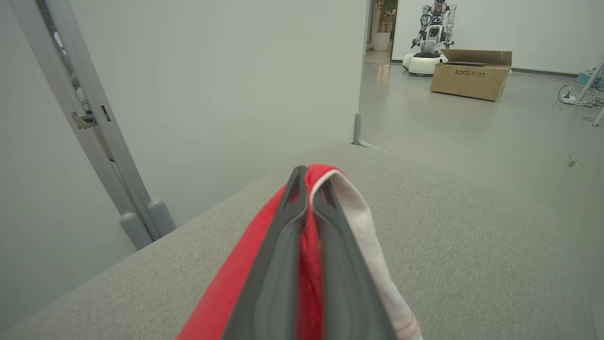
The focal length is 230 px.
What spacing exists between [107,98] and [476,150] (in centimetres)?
169.0

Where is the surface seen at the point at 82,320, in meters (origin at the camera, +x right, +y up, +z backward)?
(-0.237, -0.172, -0.231)

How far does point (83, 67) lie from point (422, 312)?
0.68 m

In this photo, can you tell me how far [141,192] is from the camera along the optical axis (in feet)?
1.92

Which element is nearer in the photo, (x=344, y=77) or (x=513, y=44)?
(x=344, y=77)

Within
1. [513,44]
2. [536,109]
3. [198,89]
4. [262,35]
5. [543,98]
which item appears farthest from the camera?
[513,44]

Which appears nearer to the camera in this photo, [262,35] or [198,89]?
[198,89]

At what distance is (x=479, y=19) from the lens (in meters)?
2.82

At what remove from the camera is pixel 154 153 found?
578mm

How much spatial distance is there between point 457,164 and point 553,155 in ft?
1.86

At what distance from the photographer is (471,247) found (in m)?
0.30

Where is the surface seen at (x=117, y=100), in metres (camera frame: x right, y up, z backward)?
(-0.401, 0.135, -0.489)

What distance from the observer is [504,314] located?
0.756 feet

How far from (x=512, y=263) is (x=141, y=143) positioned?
732 mm

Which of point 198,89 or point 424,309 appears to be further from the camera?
point 198,89

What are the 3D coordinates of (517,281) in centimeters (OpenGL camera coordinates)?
(25.9, -14.4, -26.3)

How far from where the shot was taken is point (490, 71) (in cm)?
190.9

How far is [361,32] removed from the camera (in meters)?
1.00

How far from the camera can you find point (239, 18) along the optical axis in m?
0.62

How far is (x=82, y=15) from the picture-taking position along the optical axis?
1.322 ft

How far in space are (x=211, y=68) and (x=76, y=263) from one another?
58.1 centimetres

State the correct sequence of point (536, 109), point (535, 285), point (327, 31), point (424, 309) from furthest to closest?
1. point (536, 109)
2. point (327, 31)
3. point (535, 285)
4. point (424, 309)

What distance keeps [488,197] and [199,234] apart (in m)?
0.49
